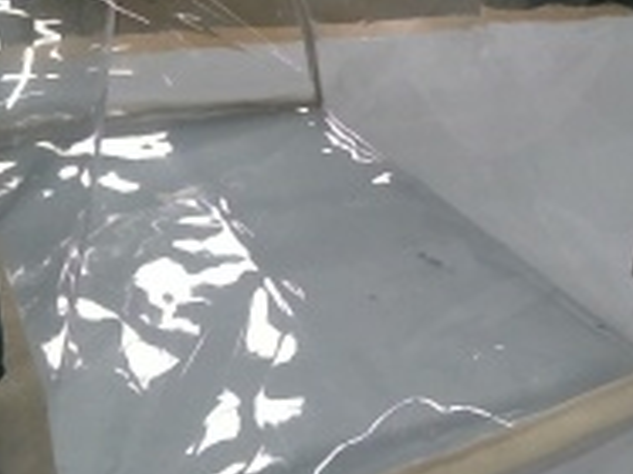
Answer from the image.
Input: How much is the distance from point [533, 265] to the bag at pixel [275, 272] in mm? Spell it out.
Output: one hundred one millimetres
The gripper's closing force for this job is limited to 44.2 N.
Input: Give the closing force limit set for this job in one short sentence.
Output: The closing force limit is 44.2 N.
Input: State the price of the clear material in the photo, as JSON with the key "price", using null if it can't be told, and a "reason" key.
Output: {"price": null, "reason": "The price can't be told from the photo."}
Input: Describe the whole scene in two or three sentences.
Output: A shiny, transparent sheet of plastic, possibly a bag, lies over a smooth grey surface. Bright white reflections are scattered over it, mostly on the left side. Tan or brownish strips run along some of the edges of the grey area.
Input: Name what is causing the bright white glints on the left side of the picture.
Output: Clear, wrinkled plastic
